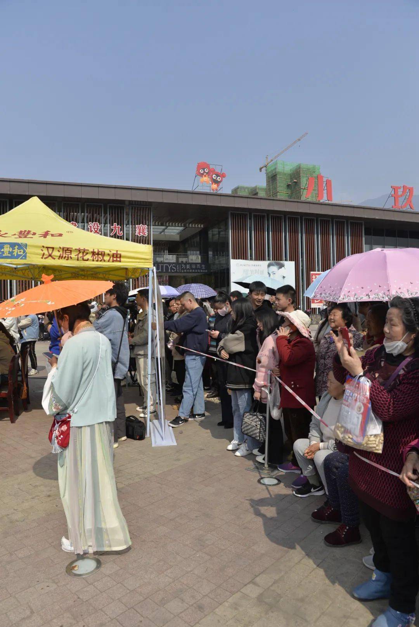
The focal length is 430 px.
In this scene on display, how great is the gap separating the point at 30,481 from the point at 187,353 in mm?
2809

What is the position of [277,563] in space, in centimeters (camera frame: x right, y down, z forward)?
(47, 173, 296)

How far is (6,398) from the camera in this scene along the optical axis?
22.5ft

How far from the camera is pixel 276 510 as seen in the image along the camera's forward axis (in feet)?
12.3

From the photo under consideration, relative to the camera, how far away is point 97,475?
301 centimetres

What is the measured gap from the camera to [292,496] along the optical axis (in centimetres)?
401

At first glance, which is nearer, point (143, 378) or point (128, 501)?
point (128, 501)

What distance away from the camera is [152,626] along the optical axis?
238cm

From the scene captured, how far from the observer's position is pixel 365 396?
7.22ft

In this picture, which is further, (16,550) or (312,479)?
(312,479)

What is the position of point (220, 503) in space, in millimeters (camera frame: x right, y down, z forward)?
(103, 1704, 3861)

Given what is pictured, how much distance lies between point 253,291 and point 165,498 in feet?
8.53

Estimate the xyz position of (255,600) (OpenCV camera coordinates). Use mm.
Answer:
(279, 1729, 2586)

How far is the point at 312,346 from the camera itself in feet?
14.1

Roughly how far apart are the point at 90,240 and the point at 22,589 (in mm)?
4507

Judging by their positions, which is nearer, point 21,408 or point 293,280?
point 21,408

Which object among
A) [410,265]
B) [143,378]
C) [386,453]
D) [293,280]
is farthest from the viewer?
[293,280]

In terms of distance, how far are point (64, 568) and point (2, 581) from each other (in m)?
0.39

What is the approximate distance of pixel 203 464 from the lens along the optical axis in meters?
4.79

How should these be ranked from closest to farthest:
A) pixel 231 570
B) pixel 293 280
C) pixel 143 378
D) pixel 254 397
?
pixel 231 570 < pixel 254 397 < pixel 143 378 < pixel 293 280

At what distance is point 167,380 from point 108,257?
12.4 feet

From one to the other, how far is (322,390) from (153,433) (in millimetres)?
2399

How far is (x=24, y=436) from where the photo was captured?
19.4 ft
